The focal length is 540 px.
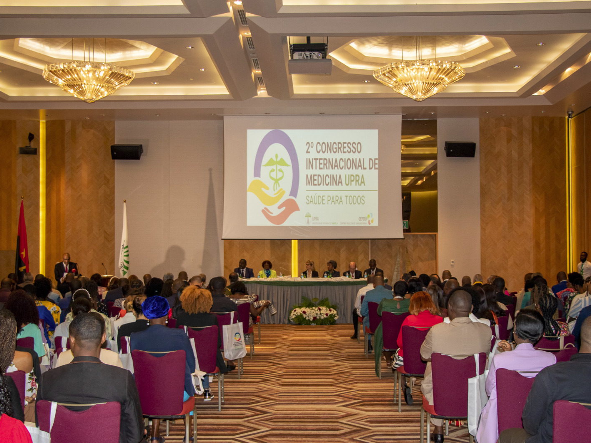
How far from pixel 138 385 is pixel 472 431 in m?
2.29

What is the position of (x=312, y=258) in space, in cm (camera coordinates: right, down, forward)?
(45, 100, 1474)

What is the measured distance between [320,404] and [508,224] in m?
9.93

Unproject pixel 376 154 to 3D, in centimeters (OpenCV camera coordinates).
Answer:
(192, -159, 1280)

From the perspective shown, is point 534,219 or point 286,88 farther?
point 534,219

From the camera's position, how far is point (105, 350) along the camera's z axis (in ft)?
11.3

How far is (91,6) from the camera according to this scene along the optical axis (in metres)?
7.54

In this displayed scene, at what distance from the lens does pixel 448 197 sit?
1368 centimetres

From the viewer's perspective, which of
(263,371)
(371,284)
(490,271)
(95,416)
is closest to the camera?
(95,416)

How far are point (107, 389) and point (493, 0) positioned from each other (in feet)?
23.5

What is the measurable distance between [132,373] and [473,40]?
26.8 ft

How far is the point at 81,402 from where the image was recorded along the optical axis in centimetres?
271

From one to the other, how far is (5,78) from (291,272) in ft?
26.3

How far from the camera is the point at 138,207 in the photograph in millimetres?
14014

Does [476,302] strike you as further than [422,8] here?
No

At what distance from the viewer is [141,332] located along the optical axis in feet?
13.6

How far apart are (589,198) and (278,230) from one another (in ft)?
24.6

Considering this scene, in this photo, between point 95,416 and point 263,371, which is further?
point 263,371

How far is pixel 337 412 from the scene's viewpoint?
17.5ft

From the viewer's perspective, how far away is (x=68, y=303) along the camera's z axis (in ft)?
23.3

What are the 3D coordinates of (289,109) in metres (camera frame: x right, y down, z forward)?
(-0.14, -2.60, 12.59)

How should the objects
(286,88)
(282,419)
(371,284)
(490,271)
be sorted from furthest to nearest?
(490,271) > (286,88) > (371,284) > (282,419)

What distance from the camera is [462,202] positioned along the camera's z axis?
13678 millimetres
